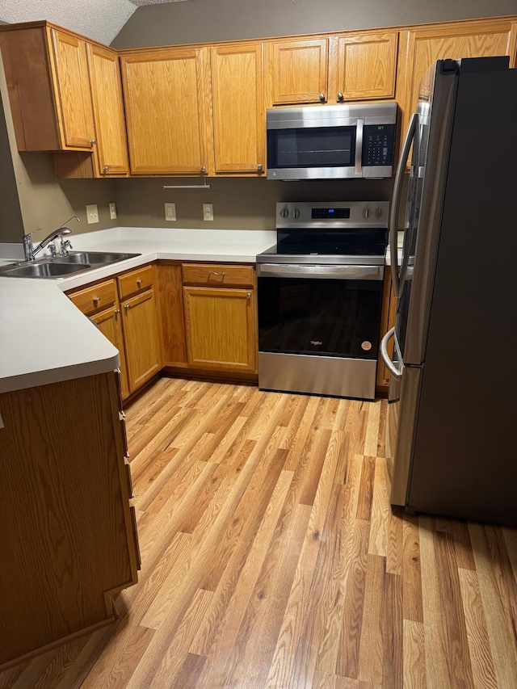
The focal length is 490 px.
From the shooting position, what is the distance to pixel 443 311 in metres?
1.75

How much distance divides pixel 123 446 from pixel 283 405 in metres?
1.66

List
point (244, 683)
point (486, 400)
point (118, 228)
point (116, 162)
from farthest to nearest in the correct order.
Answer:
point (118, 228) > point (116, 162) > point (486, 400) > point (244, 683)

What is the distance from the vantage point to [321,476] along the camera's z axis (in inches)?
90.7

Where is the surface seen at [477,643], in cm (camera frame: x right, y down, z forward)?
(65, 89, 147)

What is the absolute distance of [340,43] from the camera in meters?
2.79

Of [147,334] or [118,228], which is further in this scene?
[118,228]

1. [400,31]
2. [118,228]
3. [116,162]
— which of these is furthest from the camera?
[118,228]

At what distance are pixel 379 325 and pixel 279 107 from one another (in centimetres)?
145

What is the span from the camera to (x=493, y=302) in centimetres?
170

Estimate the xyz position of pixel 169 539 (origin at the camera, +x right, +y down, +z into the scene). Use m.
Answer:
(-0.35, 0.76, 1.91)

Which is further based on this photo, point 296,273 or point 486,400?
point 296,273

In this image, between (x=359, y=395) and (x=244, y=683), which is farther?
(x=359, y=395)

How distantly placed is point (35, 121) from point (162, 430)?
6.02 feet

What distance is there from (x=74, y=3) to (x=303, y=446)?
2.83 metres

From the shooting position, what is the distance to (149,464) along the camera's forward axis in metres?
2.40

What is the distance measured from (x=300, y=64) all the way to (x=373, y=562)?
266cm

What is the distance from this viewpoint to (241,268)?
3.01 meters

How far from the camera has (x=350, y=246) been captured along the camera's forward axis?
317 cm

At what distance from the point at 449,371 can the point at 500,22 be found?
2.00m

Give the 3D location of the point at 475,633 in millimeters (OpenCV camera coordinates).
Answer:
(661, 882, 1500)

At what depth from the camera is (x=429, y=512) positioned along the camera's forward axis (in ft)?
6.65

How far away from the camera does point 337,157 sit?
2.90 metres
